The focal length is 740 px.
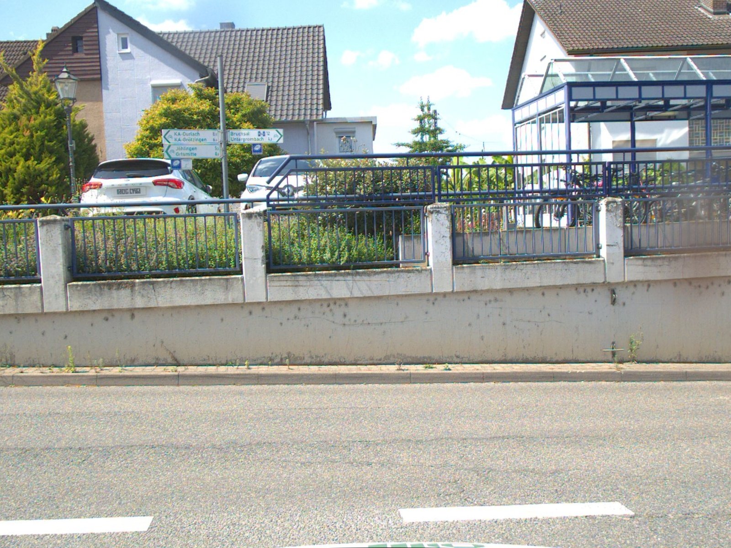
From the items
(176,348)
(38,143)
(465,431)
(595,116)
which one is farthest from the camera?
(38,143)

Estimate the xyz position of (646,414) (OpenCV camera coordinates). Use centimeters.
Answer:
(301, 143, 782)

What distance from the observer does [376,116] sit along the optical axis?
31107mm

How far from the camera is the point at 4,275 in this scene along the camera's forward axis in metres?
9.73

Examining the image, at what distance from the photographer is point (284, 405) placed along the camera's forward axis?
26.7 feet

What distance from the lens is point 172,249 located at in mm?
10117

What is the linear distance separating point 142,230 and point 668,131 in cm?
2507

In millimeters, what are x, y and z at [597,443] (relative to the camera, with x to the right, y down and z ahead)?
(2075, 1447, 6552)

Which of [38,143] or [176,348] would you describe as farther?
[38,143]

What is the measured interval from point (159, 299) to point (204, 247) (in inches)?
37.3

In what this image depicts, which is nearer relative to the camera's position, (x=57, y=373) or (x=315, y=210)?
(x=57, y=373)

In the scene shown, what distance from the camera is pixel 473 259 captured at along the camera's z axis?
10.5m

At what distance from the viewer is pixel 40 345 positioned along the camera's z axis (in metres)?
9.74

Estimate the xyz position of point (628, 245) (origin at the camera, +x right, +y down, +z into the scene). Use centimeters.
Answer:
(393, -41, 1089)

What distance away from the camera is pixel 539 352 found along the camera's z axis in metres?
10.5

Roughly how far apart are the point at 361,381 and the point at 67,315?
391 cm

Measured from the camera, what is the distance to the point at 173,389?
9.17 meters

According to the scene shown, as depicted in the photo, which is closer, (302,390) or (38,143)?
(302,390)

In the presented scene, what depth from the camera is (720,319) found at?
10940 mm

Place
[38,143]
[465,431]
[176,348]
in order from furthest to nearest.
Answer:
[38,143]
[176,348]
[465,431]

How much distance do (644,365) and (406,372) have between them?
11.7 ft

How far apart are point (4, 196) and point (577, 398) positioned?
21236 millimetres

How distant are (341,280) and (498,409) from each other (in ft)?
9.83
